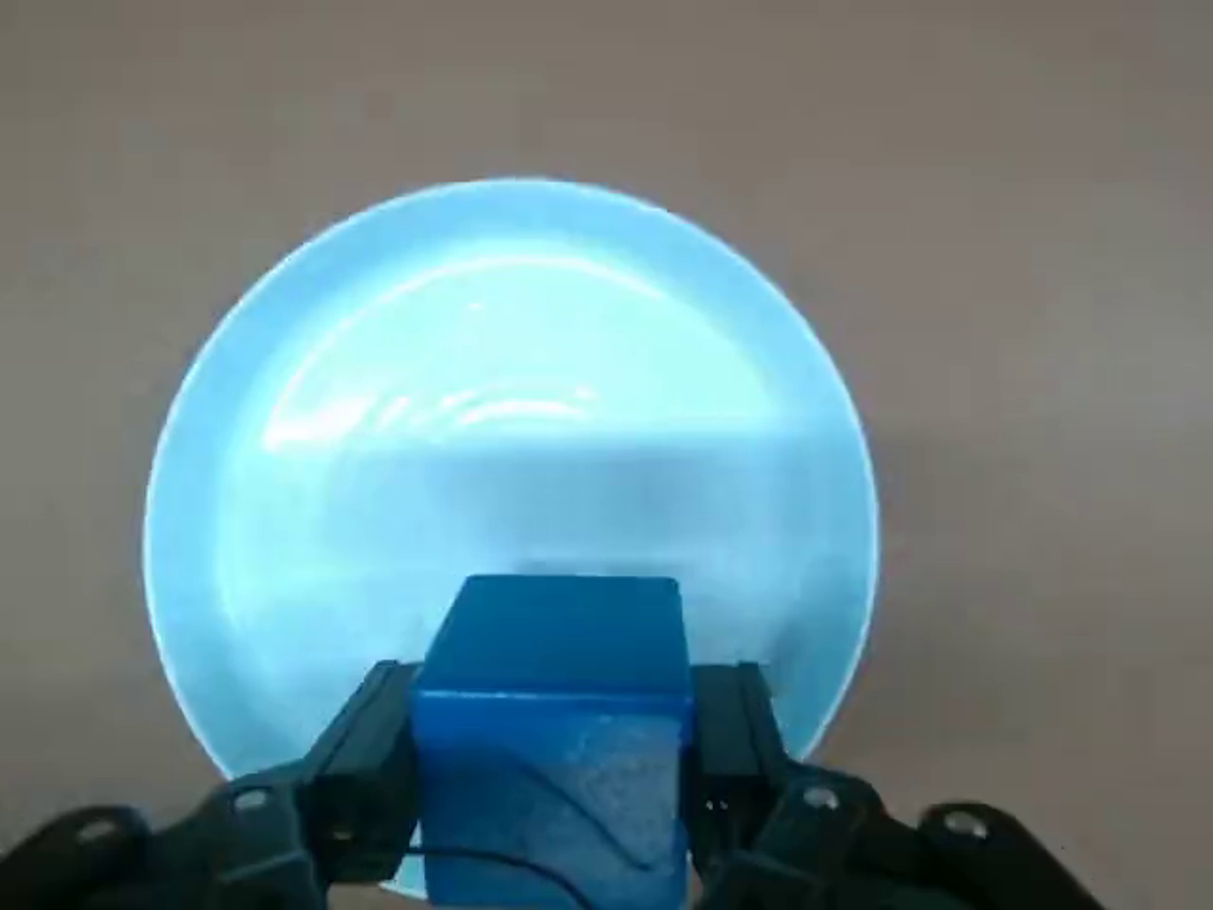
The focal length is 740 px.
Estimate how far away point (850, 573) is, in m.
0.206
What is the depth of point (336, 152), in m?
0.200
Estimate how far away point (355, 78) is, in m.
0.200
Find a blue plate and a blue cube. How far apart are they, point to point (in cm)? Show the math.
Blue plate: pixel (512, 380), depth ≈ 20.2 cm
Blue cube: pixel (548, 700), depth ≈ 11.7 cm
Offset in the image plane ≈ 6.3 cm
Depth offset = 20.2 − 11.7 = 8.5 cm
Distance = √(offset in the image plane² + depth offset²) = √(6.3² + 8.5²) = 10.6 cm
